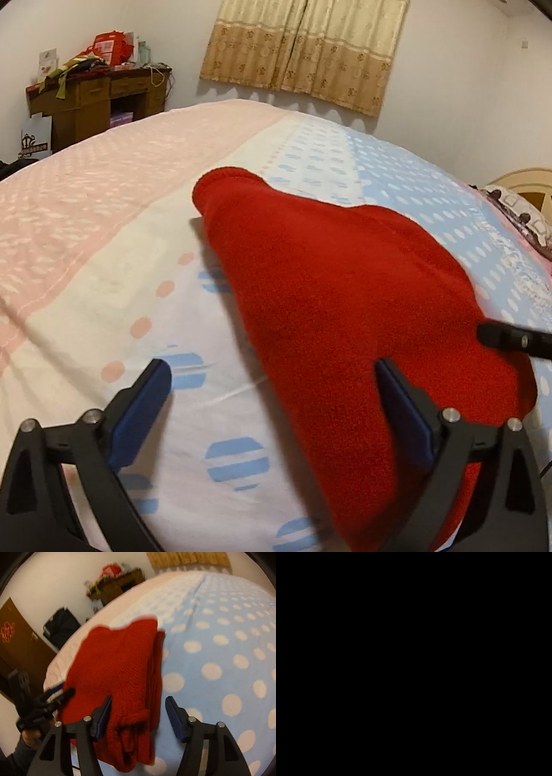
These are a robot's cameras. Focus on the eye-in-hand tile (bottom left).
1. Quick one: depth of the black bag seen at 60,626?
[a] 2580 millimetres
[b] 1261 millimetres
b
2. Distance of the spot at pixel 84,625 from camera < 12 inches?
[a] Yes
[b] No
b
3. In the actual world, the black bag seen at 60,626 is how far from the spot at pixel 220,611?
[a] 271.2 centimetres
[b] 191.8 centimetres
b
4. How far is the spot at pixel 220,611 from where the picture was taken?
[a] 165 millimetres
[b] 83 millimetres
a
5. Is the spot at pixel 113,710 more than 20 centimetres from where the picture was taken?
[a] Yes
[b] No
b
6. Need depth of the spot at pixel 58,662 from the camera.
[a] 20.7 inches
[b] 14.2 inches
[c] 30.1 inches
b
